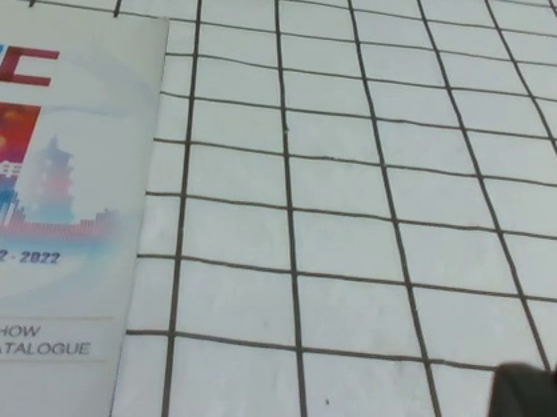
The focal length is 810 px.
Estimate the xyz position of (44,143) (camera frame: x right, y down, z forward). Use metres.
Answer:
(-0.102, -0.029, 0.349)

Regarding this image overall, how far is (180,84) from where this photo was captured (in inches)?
16.70

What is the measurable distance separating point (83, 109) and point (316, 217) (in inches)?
4.70

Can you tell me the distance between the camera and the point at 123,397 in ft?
0.91

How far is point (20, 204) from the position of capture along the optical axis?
317mm

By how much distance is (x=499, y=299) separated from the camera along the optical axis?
350 mm

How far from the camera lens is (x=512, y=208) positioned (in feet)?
1.31

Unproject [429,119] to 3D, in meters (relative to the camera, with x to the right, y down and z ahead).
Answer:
(0.081, -0.048, 0.444)

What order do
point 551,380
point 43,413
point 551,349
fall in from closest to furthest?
1. point 551,380
2. point 43,413
3. point 551,349

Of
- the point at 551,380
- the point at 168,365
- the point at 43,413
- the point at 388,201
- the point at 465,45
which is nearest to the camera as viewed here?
the point at 551,380

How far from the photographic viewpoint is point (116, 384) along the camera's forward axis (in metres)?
0.28

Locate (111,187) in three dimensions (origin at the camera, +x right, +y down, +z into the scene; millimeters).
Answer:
(-71, -9, 337)

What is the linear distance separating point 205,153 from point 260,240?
0.200ft

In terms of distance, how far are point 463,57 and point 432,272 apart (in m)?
0.20

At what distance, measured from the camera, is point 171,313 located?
0.31 metres

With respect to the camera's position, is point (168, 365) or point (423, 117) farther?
point (423, 117)

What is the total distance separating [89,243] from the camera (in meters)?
0.31

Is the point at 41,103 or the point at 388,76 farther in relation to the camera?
the point at 388,76

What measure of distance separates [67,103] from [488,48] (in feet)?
0.90

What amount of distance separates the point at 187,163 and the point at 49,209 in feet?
0.26

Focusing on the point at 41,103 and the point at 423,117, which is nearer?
the point at 41,103

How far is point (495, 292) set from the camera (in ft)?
1.16
